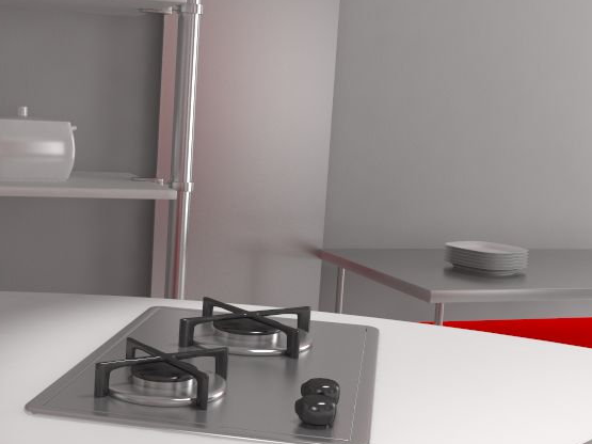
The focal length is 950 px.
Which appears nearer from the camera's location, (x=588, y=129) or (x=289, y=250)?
(x=289, y=250)

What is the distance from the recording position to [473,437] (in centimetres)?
84

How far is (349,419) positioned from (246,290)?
7.61ft

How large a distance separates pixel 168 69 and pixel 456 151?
1.15 metres

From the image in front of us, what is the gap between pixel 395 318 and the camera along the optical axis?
3485 millimetres

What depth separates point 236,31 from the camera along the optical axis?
3.02 m

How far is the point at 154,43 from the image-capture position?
298cm

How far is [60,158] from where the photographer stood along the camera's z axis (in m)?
2.50

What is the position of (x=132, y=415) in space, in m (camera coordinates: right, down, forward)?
(-0.14, 0.17, 0.81)

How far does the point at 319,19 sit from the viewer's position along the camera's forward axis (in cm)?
313

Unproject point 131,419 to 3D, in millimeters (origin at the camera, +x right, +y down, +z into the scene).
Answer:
(-140, 168, 799)

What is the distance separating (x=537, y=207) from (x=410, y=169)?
58 cm

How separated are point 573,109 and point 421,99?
0.66 metres

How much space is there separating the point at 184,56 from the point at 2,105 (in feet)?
1.97

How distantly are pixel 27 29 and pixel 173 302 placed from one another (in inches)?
70.5

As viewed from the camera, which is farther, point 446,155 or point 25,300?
point 446,155

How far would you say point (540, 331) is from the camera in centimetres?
414

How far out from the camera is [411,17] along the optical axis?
334 centimetres

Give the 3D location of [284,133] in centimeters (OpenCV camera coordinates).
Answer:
(-4, -29, 313)

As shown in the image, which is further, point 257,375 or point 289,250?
point 289,250

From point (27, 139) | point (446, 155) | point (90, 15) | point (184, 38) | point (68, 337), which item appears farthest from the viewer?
point (446, 155)

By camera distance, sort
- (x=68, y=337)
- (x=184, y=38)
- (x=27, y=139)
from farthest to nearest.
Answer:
(x=184, y=38)
(x=27, y=139)
(x=68, y=337)

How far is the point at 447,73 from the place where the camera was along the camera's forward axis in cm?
343
